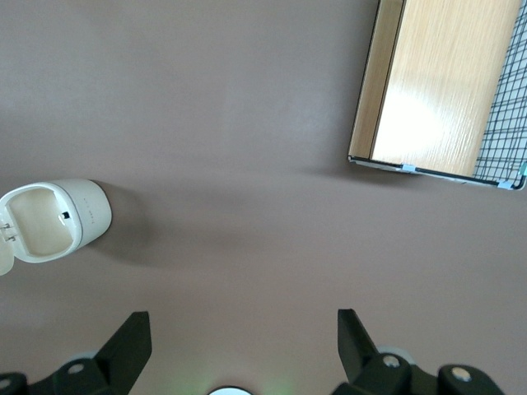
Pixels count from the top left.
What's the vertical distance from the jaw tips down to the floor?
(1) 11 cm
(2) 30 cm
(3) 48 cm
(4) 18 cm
3
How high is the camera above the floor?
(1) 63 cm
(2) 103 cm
1
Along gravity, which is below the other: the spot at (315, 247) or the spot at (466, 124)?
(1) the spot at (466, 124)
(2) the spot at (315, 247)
2
